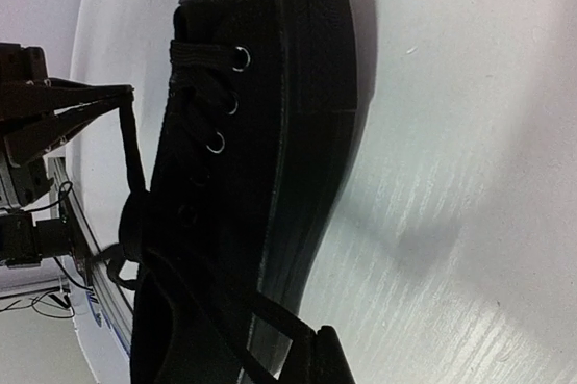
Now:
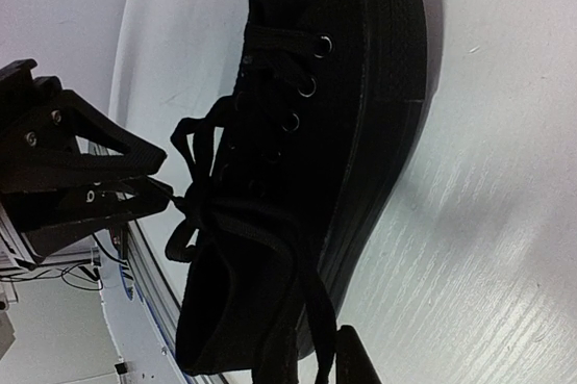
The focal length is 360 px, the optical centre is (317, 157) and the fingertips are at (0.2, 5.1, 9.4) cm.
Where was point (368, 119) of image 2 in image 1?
[293, 135]
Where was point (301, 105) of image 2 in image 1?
[225, 124]
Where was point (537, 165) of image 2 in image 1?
[488, 174]
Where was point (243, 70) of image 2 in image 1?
[171, 90]
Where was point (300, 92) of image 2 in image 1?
[223, 110]
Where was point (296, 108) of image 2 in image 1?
[220, 127]
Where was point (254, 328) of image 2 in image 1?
[206, 358]
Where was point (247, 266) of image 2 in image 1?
[188, 298]
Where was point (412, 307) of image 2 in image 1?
[367, 330]
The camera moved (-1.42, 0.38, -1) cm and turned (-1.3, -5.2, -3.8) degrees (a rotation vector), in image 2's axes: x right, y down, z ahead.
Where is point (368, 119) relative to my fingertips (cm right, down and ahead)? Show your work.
Match in image 1: (293, 135)
Lens distortion: small
With the camera's turn undone = (293, 135) rotated by (1.3, 5.2, 3.8) degrees = (327, 126)
Shift in x = 327 - 368 = -41 px
Pixels from centre = 327 - 317 = 10 px
Depth = (focal length * move right - pixels from centre * move ahead) / shift = (360 * (-1.42) - 10 * (-1)) / (-41) = (-511.2 - (-10)) / (-41) = -501.2 / (-41) = 12.2 cm
Right of the camera = (x - centre x) * depth / focal length = (368 - 317) * 12.2 / 360 = 1.7 cm
Down from the camera = (y - centre y) * depth / focal length = (119 - 157) * 12.2 / 360 = -1.3 cm
Offset = (right, down, depth) - fingertips = (1.7, -1.3, 12.2) - (0.2, 5.1, 9.4) = (1.5, -6.4, 2.8) cm
Would the fingertips close on that exact spot? no
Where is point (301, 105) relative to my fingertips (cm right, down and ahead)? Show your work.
Match in image 1: (225, 124)
Lens distortion: small
With the camera's turn undone = (225, 124) rotated by (1.3, 5.2, 3.8) degrees = (262, 112)
Shift in x = 262 - 301 = -39 px
Pixels from centre = 262 - 317 = -55 px
Depth = (focal length * move right - pixels from centre * move ahead) / shift = (360 * (-1.42) - (-55) * (-1)) / (-39) = (-511.2 - 55) / (-39) = -566.2 / (-39) = 14.5 cm
Right of the camera = (x - centre x) * depth / focal length = (301 - 317) * 14.5 / 360 = -0.6 cm
Down from the camera = (y - centre y) * depth / focal length = (105 - 157) * 14.5 / 360 = -2.1 cm
Offset = (right, down, depth) - fingertips = (-0.6, -2.1, 14.5) - (0.2, 5.1, 9.4) = (-0.8, -7.2, 5.1) cm
Would the fingertips close on that exact spot? no
